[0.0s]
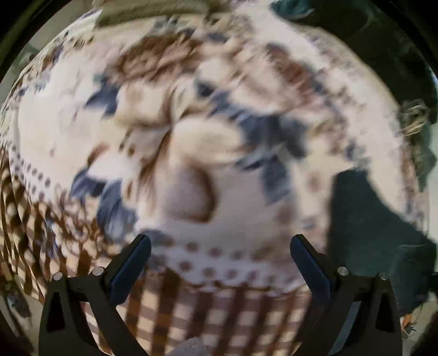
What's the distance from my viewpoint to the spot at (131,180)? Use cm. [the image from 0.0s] 13.3 centimeters
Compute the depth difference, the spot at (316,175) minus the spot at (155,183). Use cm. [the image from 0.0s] 3.0 centimeters
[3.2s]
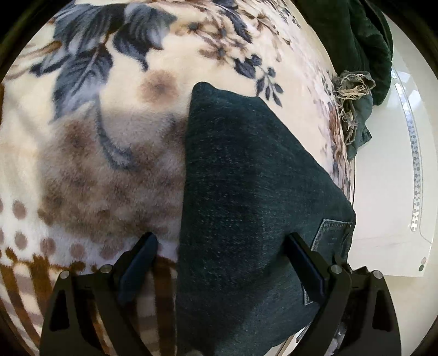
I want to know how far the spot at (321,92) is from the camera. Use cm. 26.5 centimeters
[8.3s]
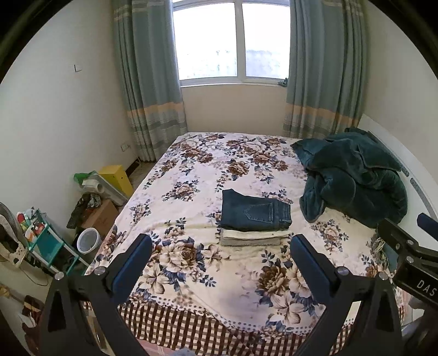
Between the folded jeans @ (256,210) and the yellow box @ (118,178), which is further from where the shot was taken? The yellow box
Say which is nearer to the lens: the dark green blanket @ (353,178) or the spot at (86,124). The dark green blanket @ (353,178)
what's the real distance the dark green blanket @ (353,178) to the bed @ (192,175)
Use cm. 103.6 centimeters
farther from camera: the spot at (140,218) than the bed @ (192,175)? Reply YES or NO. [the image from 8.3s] NO
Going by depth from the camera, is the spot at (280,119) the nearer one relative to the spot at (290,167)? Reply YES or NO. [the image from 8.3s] NO
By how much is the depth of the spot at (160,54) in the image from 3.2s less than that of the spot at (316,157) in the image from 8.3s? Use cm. 80.4 centimeters
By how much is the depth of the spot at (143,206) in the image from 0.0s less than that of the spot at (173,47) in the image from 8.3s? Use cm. 111.9 centimeters
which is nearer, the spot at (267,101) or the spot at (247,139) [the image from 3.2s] The spot at (247,139)
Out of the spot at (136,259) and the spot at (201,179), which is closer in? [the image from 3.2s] The spot at (136,259)
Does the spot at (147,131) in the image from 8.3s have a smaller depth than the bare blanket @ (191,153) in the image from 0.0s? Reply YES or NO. NO
